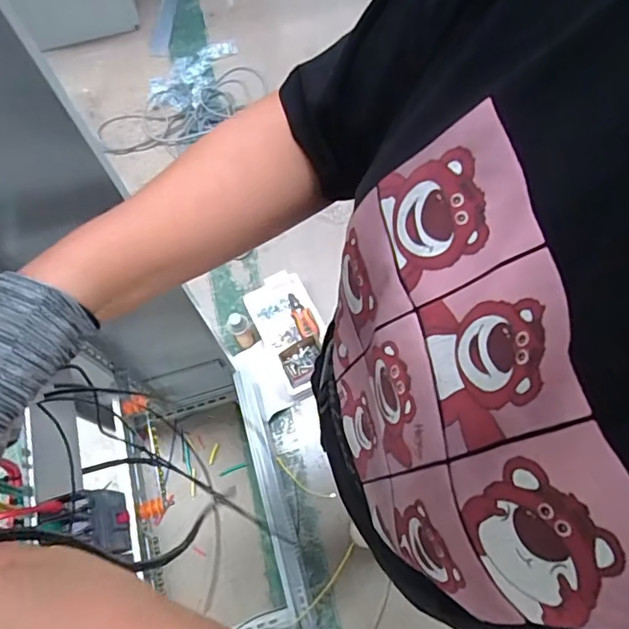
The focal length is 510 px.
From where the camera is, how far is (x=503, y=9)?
21.4cm

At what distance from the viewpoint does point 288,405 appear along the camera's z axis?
4.496ft

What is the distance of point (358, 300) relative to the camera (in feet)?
0.938

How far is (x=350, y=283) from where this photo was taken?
0.291m

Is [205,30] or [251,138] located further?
[205,30]

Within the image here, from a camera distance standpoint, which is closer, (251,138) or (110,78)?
(251,138)

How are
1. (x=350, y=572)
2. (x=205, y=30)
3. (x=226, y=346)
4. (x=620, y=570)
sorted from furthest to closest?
(x=205, y=30)
(x=226, y=346)
(x=350, y=572)
(x=620, y=570)

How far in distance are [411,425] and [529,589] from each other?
7.6 cm

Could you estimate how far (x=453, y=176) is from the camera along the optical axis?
220 millimetres

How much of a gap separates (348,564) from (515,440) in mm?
1171

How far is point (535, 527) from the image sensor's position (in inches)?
7.12

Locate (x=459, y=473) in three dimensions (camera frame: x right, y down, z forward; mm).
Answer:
(58, 64, 206)

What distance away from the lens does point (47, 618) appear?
208 millimetres

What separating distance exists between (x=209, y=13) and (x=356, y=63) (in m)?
1.945

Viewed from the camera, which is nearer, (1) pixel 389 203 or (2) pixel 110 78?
(1) pixel 389 203

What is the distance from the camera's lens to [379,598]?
117.0 cm

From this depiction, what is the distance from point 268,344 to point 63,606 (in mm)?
1212

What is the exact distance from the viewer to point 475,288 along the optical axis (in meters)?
0.215

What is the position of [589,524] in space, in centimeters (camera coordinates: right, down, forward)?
(9.1, 6.9, 16.9)

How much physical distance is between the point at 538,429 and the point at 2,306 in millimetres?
243

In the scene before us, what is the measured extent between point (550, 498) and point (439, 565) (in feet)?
0.241

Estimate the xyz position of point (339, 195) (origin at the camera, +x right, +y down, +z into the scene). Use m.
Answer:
(0.019, -0.090, 0.388)

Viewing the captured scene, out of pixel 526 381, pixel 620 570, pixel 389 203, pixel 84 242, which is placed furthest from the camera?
pixel 84 242
